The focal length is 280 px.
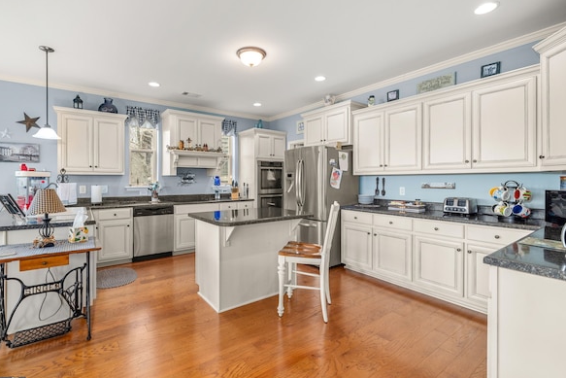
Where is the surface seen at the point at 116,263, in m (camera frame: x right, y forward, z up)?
(-2.49, 4.17, -1.12)

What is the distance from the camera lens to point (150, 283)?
342cm

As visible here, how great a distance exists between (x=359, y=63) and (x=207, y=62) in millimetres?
1879

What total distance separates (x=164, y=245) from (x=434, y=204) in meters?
3.98

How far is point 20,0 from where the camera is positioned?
2.23 meters

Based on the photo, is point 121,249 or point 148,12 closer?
point 148,12

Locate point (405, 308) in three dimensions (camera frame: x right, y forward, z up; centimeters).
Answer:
(121, 285, -118)

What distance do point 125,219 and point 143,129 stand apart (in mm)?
1690

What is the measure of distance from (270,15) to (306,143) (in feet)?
8.58

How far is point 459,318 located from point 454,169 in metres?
1.54

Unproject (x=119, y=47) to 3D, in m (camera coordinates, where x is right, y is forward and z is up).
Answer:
(-1.76, 3.01, 1.53)

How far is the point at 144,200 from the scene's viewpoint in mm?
4865

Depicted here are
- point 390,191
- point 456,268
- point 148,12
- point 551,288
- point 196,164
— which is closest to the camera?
point 551,288

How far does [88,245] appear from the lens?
85.6 inches

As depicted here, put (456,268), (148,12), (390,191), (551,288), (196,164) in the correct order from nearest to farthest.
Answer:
(551,288) → (148,12) → (456,268) → (390,191) → (196,164)

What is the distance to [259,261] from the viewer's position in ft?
9.70

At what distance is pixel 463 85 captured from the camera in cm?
312

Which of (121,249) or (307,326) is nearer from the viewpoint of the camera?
(307,326)

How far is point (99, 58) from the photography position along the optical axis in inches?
129

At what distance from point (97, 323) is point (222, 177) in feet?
12.3

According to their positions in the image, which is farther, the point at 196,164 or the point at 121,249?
the point at 196,164

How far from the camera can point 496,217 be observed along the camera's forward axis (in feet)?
9.70

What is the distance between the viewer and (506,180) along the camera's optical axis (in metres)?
3.08
